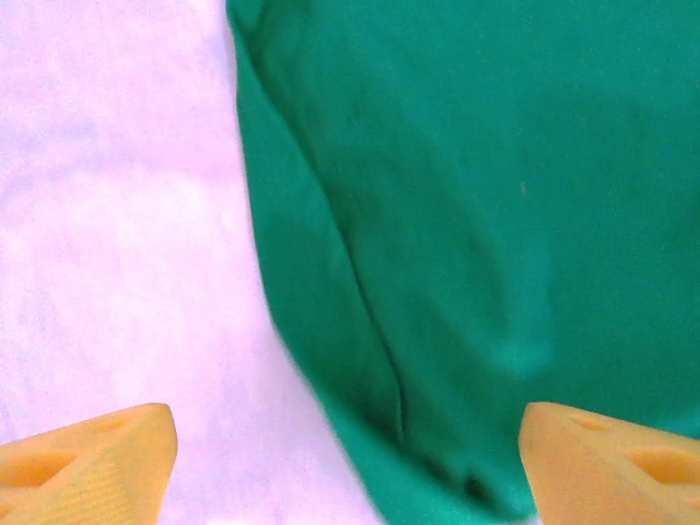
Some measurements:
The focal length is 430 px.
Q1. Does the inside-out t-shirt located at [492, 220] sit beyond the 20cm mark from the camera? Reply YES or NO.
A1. NO.

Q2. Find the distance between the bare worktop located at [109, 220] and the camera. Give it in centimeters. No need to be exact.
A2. 17cm.

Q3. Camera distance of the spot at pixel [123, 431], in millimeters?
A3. 75mm.

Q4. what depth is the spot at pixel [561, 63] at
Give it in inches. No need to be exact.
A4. 7in.

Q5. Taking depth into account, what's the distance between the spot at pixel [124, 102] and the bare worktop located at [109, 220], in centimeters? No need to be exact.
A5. 5cm.

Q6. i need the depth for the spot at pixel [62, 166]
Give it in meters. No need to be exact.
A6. 0.17m.

